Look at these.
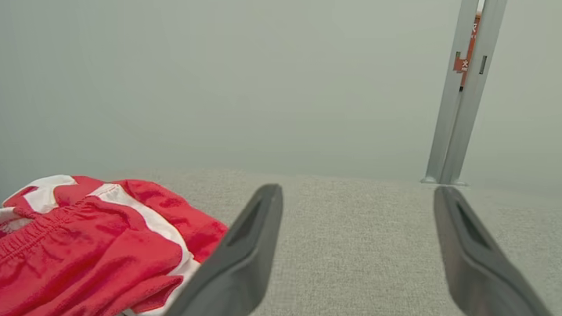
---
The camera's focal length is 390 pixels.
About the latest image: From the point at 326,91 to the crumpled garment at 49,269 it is 55.5 cm.
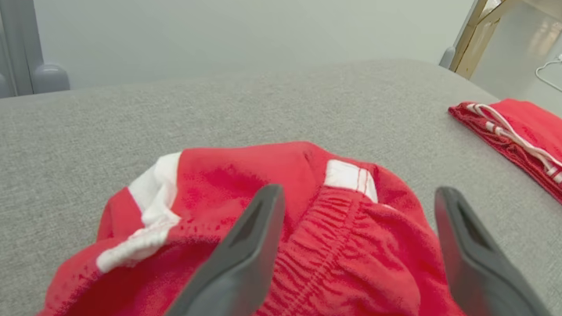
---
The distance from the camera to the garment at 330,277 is 12.3 cm.
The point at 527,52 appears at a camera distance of 228.0 cm.
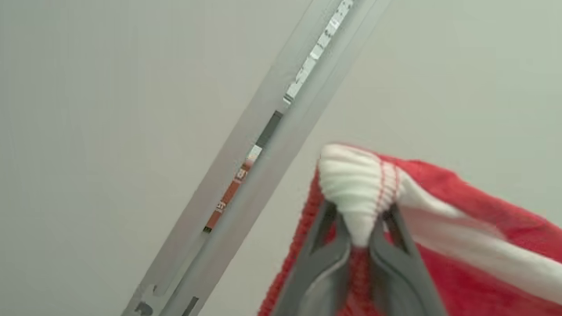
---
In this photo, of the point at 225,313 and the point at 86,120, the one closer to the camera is the point at 86,120.
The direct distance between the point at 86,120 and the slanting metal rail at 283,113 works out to 19.7 cm.
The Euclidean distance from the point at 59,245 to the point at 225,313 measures 19.9 cm.
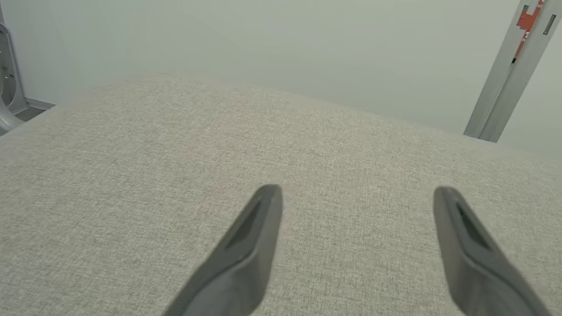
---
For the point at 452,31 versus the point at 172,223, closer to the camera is the point at 172,223.
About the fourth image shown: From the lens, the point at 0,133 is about 82.4 cm away.
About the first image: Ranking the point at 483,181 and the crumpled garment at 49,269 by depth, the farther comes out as the point at 483,181.
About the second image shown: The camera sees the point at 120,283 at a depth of 13.7 cm.
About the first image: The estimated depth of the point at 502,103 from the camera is 69.6 cm.
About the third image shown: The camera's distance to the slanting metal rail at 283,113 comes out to 45.9 cm.
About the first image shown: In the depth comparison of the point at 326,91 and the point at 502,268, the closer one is the point at 502,268.
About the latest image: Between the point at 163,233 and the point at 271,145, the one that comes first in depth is the point at 163,233.
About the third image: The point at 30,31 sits 36.5 cm from the camera.
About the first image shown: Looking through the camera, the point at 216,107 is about 78.2 cm away.
